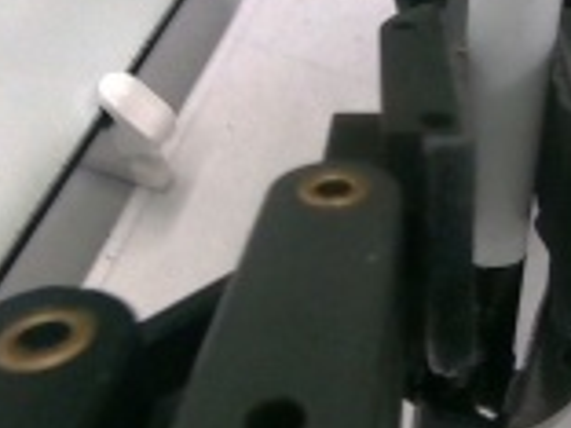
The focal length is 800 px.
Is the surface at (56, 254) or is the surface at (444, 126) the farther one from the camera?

surface at (56, 254)

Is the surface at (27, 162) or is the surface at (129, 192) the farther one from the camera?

surface at (129, 192)

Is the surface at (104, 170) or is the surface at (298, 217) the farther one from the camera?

surface at (104, 170)

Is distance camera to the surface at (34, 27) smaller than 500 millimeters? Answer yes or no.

Yes.

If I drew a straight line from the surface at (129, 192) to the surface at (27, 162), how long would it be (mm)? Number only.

48

